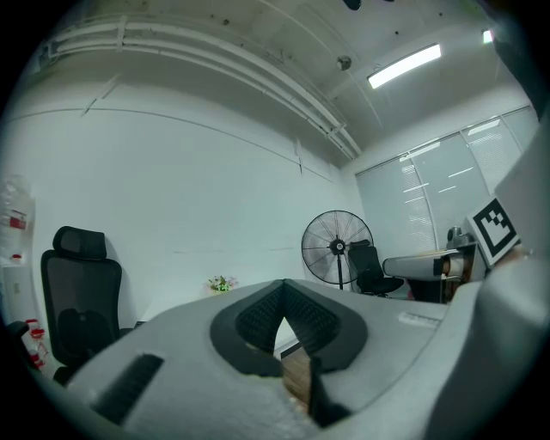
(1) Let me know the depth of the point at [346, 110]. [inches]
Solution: 80.6
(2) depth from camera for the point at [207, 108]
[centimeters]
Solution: 102.6
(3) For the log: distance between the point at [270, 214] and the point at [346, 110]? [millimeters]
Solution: 2837
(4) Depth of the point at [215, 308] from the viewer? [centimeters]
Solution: 6.6
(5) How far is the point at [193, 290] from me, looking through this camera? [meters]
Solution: 0.686
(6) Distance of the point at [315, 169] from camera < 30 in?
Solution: No.
